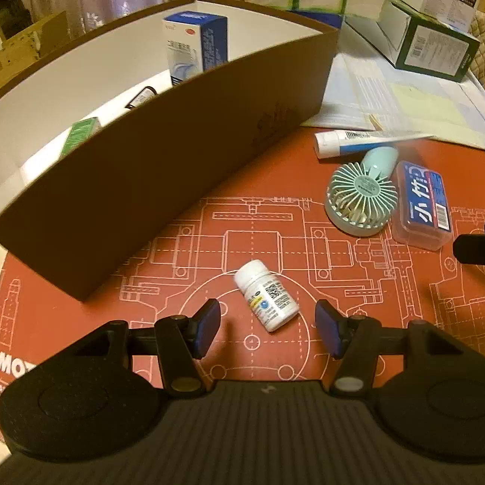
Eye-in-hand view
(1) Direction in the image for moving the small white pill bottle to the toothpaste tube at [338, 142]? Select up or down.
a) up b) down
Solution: a
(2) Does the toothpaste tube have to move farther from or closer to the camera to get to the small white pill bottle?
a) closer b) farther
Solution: a
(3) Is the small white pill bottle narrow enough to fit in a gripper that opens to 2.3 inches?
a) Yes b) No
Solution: a
